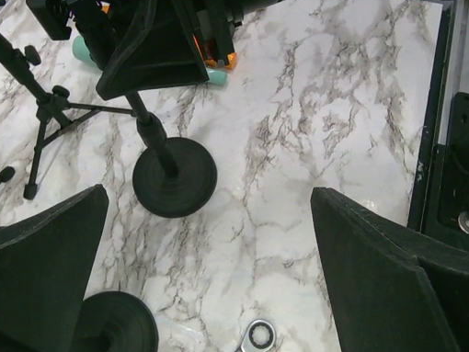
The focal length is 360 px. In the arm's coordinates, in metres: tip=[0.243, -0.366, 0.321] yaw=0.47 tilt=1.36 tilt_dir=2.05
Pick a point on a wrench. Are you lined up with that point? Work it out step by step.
Wrench: pixel (254, 346)
Spot straight below the gripper: (236, 291)
Error right in the image ≈ 0.019 m
Error up in the image ≈ -0.057 m
Image right, in the arm's axes = (cos(yaw), sin(yaw)) = (cos(0.47), sin(0.47)) = (0.892, 0.453)
Image up, in the arm's axes = (-sin(yaw), cos(yaw)) = (-0.453, 0.892)
Move = error right × image right + error up × image up = 0.019 × (0.892, 0.453) + (-0.057) × (-0.453, 0.892) = (0.043, -0.042) m
New position = tip + move = (0.243, -0.366) + (0.043, -0.042) = (0.286, -0.408) m
Distance to move = √(0.043² + (-0.042)²) = 0.060 m
Lined up (within 0.02 m)? 0.060 ≥ 0.02, so no
